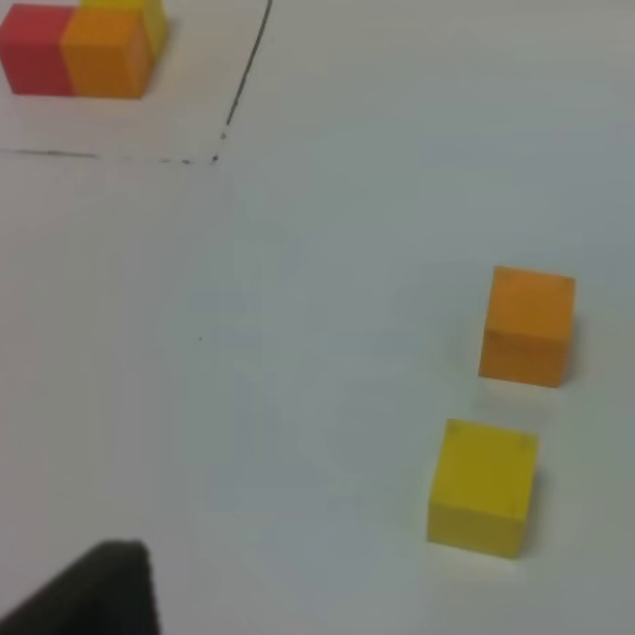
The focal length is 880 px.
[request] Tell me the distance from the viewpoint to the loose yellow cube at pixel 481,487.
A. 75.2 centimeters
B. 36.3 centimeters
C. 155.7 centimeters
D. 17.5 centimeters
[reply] B
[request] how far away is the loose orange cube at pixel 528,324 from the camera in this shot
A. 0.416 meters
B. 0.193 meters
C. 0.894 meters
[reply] A
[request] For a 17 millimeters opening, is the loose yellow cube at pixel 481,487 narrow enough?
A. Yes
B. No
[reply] B
